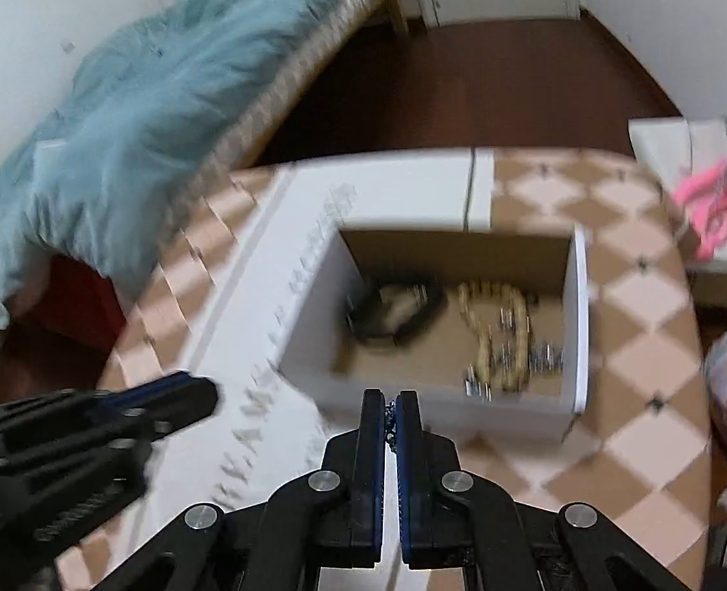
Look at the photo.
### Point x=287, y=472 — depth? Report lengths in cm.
26.3 cm

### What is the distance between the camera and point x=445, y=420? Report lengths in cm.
23.2 cm

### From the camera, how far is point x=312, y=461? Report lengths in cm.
26.4 cm

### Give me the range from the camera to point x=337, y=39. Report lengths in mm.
1025 mm

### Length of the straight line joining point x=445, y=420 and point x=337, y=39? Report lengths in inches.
46.1 in

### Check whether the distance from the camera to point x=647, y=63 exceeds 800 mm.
yes

